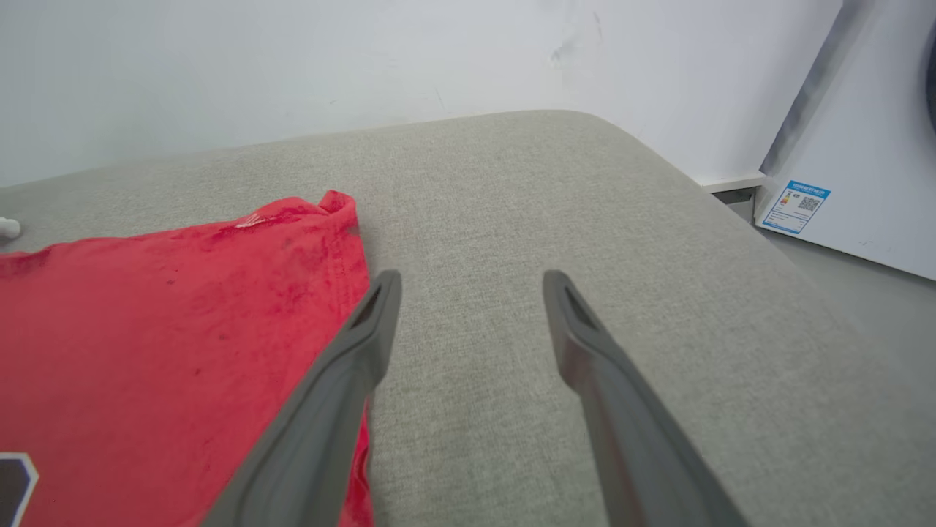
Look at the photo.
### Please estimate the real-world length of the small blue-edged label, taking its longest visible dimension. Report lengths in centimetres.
10.8 cm.

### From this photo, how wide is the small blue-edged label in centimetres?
7.6 cm.

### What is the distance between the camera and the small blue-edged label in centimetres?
69.7 cm.

